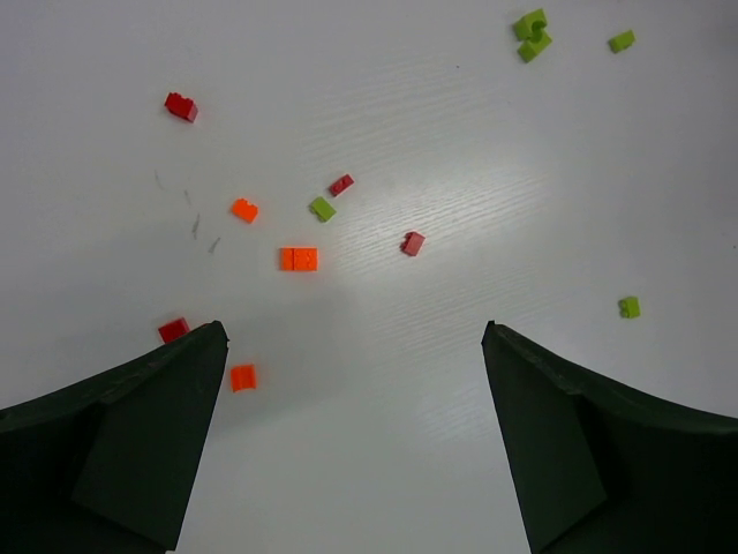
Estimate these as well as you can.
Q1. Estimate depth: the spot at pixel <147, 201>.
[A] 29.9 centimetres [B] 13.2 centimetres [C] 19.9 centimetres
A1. A

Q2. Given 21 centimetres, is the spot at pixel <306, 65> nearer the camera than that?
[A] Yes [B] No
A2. B

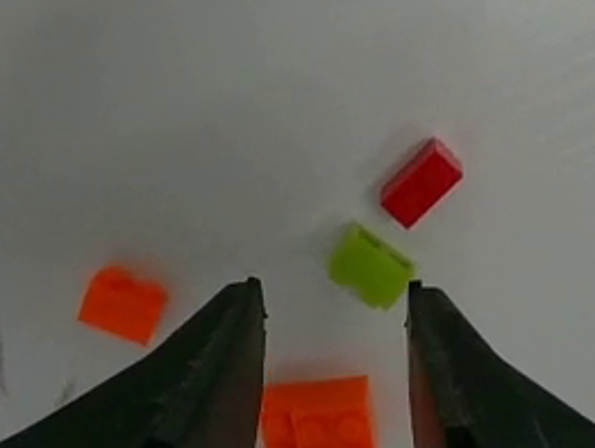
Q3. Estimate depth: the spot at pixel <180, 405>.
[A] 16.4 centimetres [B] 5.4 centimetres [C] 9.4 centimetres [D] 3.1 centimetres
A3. C

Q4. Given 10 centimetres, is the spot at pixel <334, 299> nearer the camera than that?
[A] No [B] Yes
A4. A

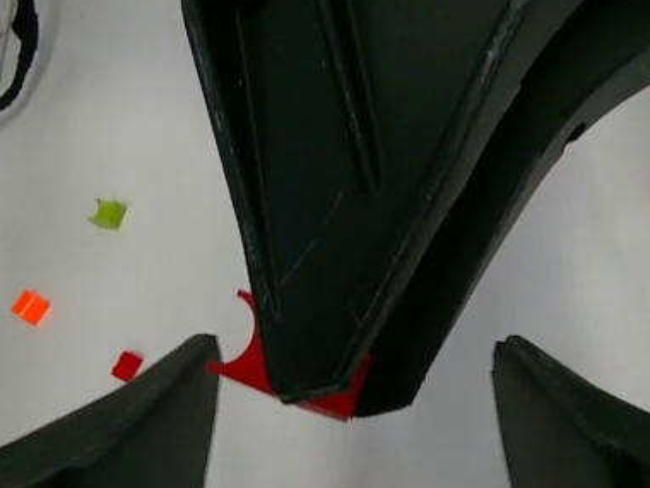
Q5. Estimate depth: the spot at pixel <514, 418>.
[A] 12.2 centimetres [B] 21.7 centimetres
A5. A

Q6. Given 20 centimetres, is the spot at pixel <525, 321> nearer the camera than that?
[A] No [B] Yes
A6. A

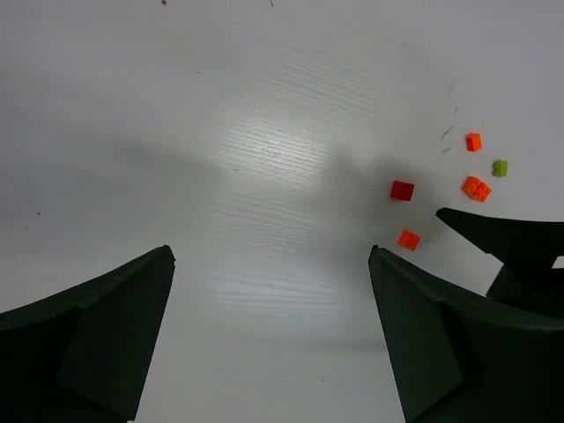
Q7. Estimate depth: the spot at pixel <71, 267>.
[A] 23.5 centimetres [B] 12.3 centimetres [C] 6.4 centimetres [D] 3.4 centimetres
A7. A

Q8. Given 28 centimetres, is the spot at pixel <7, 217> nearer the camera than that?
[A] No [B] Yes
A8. B

